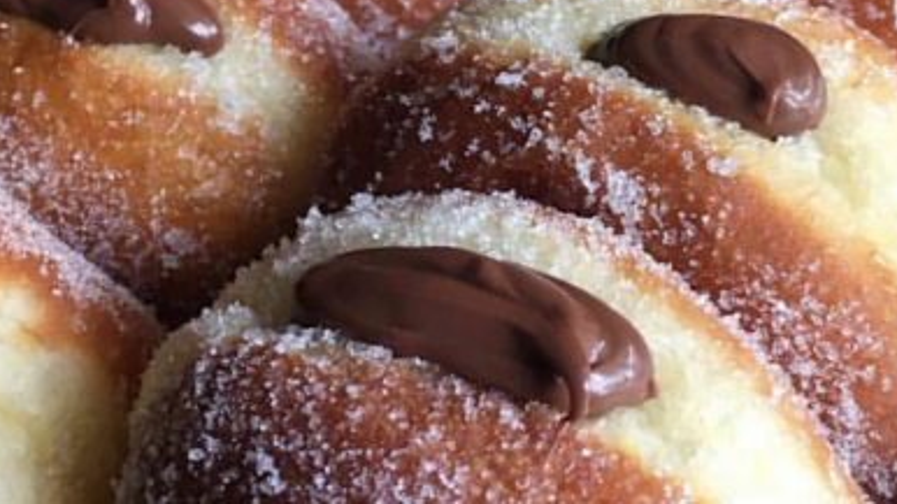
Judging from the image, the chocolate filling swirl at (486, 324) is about 2 inches long.
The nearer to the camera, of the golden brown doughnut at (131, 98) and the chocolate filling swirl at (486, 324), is the chocolate filling swirl.
